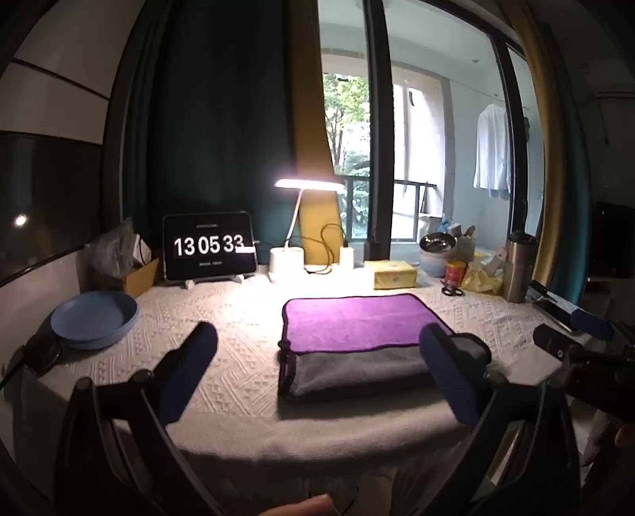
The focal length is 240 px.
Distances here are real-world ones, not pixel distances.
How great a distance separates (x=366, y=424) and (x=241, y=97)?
75.0 cm

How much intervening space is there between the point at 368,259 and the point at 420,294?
19.1cm

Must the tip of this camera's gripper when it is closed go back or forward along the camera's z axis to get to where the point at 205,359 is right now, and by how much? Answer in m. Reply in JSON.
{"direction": "back", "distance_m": 0.040}

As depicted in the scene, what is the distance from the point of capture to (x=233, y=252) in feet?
2.050

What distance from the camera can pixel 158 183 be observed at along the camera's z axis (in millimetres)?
576

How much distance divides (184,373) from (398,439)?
224 millimetres

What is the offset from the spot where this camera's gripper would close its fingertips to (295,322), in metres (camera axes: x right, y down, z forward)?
(-0.037, 0.082, 0.293)

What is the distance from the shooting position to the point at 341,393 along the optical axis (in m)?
0.246

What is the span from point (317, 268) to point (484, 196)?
8.156 feet

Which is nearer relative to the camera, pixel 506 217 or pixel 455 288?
pixel 455 288

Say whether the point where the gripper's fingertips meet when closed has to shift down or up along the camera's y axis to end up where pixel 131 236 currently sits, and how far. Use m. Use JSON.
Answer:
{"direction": "up", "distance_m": 0.080}

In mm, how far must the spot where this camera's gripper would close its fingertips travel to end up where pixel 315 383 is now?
165

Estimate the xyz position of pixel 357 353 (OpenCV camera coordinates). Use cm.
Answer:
(6.0, 13.8, 32.8)

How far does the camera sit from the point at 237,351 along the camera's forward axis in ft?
1.088

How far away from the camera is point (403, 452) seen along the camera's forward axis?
171 millimetres

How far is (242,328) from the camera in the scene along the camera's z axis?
0.397 m

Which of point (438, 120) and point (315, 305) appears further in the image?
point (438, 120)

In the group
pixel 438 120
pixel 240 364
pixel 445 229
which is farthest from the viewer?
pixel 438 120

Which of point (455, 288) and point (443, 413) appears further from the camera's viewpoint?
point (455, 288)

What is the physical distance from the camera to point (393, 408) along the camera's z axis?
0.758ft

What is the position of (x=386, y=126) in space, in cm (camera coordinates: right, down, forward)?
(25.0, -46.1, 74.7)

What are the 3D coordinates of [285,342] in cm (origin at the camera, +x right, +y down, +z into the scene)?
(-4.6, 12.8, 34.5)

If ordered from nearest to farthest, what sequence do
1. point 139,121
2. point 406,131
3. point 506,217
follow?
point 139,121, point 506,217, point 406,131

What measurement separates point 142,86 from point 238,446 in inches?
33.96

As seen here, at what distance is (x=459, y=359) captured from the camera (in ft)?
0.248

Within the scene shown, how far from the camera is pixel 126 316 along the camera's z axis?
0.354m

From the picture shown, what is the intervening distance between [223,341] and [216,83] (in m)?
0.663
